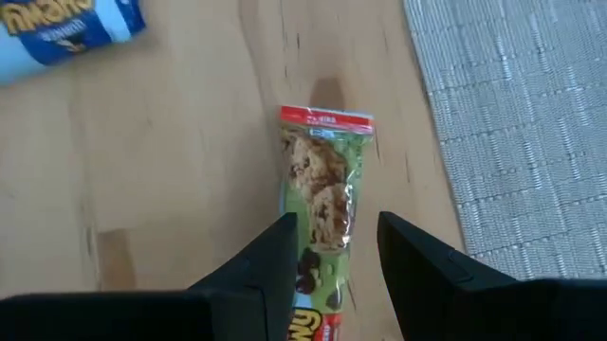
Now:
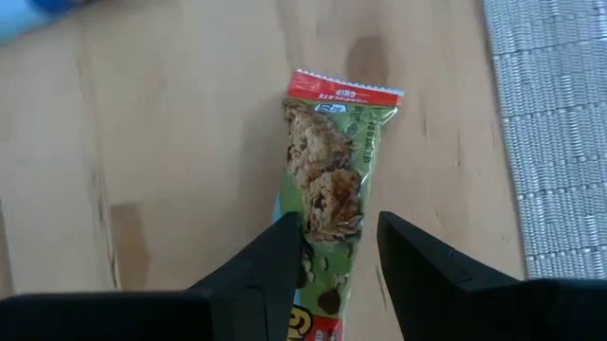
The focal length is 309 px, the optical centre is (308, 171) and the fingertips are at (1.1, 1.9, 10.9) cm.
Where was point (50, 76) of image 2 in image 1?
[44, 117]
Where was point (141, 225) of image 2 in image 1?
[129, 250]
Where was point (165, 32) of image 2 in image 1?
[153, 77]
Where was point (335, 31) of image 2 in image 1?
[300, 74]
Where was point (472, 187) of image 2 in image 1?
[421, 199]
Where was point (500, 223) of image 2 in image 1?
[446, 228]
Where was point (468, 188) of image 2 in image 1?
[417, 201]
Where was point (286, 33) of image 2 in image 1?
[259, 76]
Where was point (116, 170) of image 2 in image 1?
[105, 201]
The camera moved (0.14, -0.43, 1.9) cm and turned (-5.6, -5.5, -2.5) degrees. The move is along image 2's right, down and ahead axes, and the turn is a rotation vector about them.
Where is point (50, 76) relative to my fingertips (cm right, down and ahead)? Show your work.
Same point in image 1: (44, 117)
Lens distortion: small
Without the rotation = (44, 117) rotated by (5.6, 5.5, 2.5) degrees = (89, 80)
Shift in x = 89 - 50 = 39 px
Pixels from centre = 89 - 308 = -219 px
Depth = (focal length · move right - pixels from centre · move ahead) / shift = (309 · 0.14 - (-219) · 1.9) / 39 = (43.26 - (-416.1)) / 39 = 459.36 / 39 = 11.8 cm
Right of the camera ≈ -10.0 cm
Down from the camera ≈ -3.7 cm
From the fingertips = (right, down, depth) - fingertips = (-10.0, -3.7, 11.8) - (1.1, 1.9, 10.9) = (-11.1, -5.6, 0.9) cm
Would closing now pinch that exact spot? no
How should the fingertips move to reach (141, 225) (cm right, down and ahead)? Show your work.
Same point in image 1: (129, 250)
Lens distortion: small
Without the rotation = (129, 250) rotated by (5.6, 5.5, 2.5) degrees = (167, 209)
Shift in x = 167 - 141 = 26 px
Pixels from centre = 167 - 308 = -141 px
Depth = (focal length · move right - pixels from centre · move ahead) / shift = (309 · 0.14 - (-141) · 1.9) / 26 = (43.26 - (-267.9)) / 26 = 311.16 / 26 = 12.0 cm
Right of the camera ≈ -6.6 cm
Down from the camera ≈ 2.2 cm
From the fingertips = (right, down, depth) - fingertips = (-6.6, 2.2, 12.0) - (1.1, 1.9, 10.9) = (-7.7, 0.3, 1.1) cm
Would closing now pinch that exact spot? no
